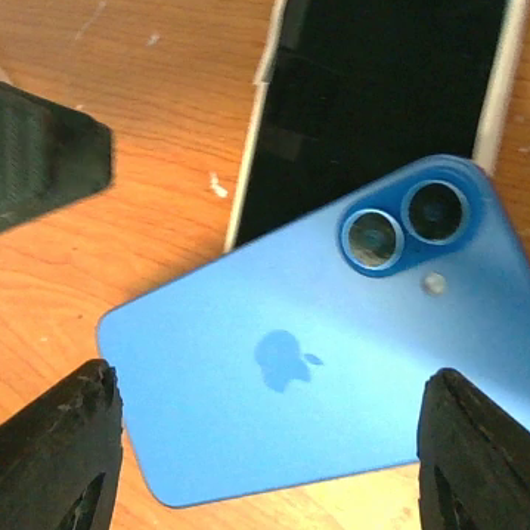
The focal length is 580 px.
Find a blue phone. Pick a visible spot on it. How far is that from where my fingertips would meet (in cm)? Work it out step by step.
Where the fingertips would meet: pixel (274, 387), depth ~ 9.6 cm
Blue phone: pixel (276, 366), depth ~ 16.8 cm
Ahead = object depth - fingertip depth = 16.8 - 9.6 = 7.2 cm
Right of the fingertips ~ 0.2 cm
Down from the fingertips ~ 1.9 cm
Distance = sqrt(ahead**2 + right**2 + down**2) = sqrt(7.2**2 + 0.2**2 + 1.9**2) = 7.4 cm
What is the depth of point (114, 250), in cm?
22.8
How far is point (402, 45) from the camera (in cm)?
16.9
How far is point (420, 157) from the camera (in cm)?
16.3
